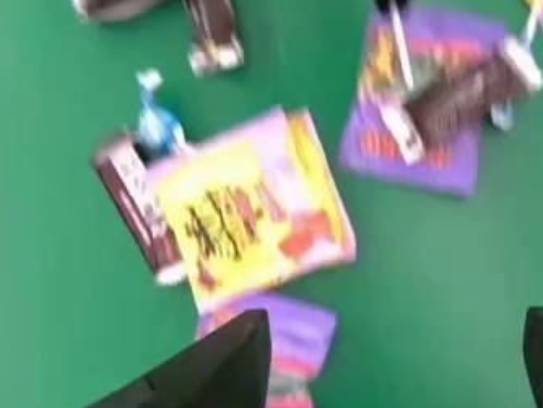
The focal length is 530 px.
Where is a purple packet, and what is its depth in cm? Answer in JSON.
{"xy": [451, 36], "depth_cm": 28.7}
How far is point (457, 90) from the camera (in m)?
0.272
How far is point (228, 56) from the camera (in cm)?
28.4
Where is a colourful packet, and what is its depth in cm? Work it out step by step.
Pixel: (252, 205)
Edge pixels: (176, 237), (332, 179)
Size in the image = sqrt((332 - 176)^2 + (237 - 179)^2) = 166 px
Actual size: about 8.4 cm
Distance = focal length * actual size / size in the image = 530 * 8.4 / 166 = 26.8 cm
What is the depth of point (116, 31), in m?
0.300
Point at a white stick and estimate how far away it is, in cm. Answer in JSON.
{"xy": [397, 18], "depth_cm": 22.0}
